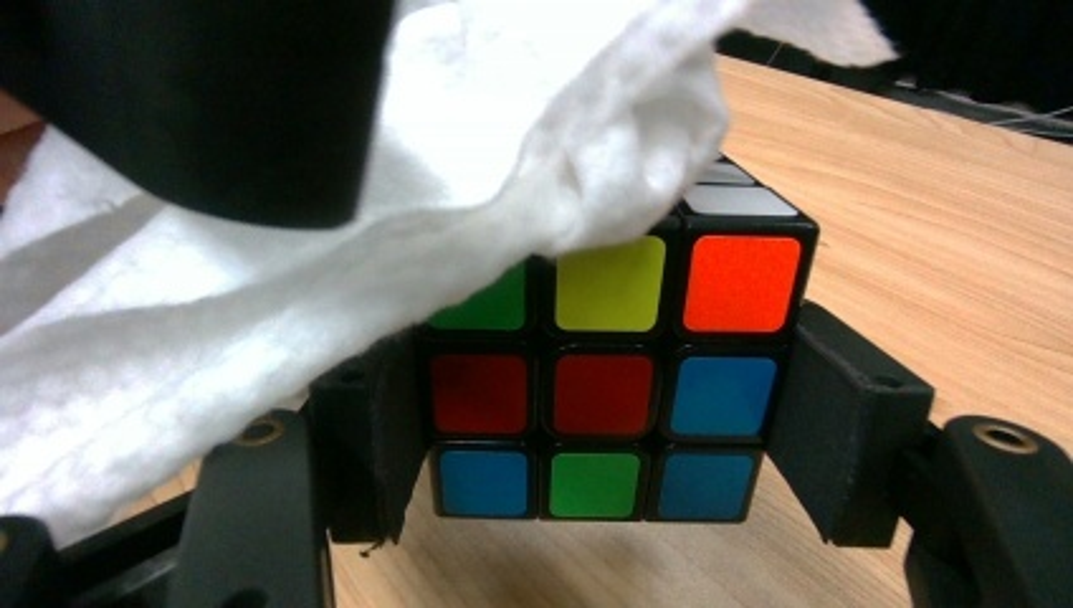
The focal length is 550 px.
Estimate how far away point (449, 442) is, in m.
0.092
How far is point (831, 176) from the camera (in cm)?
30.6
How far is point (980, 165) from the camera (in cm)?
30.6
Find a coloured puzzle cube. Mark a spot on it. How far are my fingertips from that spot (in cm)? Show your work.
Where the fingertips would meet: pixel (578, 346), depth ~ 11.2 cm
Coloured puzzle cube: pixel (601, 368), depth ~ 8.6 cm
Forward = object depth - fingertip depth = 8.6 - 11.2 = -2.6 cm
Right of the fingertips ~ 0.1 cm
Down from the fingertips ~ 0.2 cm
Straight-line distance = sqrt(forward**2 + right**2 + down**2) = sqrt((-2.6)**2 + 0.1**2 + 0.2**2) = 2.6 cm
